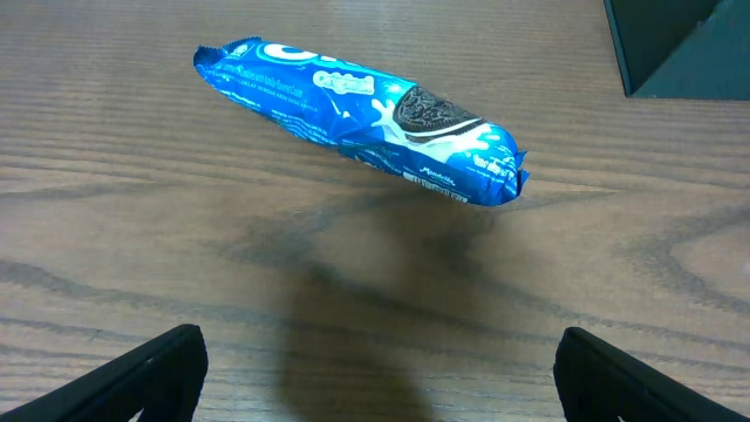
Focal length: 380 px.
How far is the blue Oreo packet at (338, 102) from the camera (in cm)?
19.7
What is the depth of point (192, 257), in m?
0.20
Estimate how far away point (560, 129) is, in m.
0.23
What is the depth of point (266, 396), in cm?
18.0
